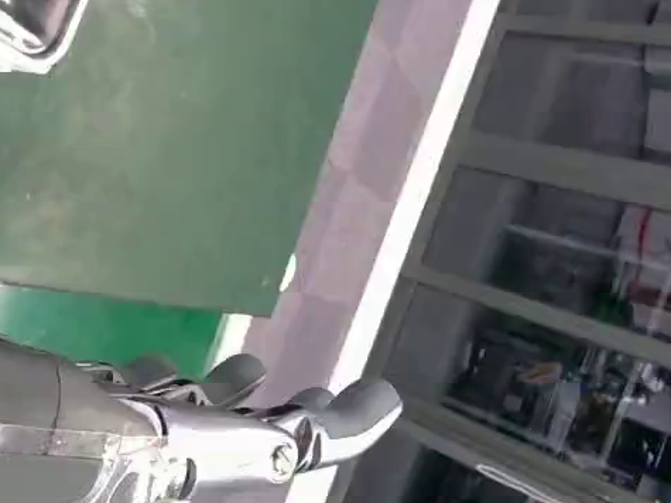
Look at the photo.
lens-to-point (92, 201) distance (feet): 1.4
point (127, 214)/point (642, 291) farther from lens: point (642, 291)
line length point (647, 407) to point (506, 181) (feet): 3.4
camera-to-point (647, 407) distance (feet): 8.2
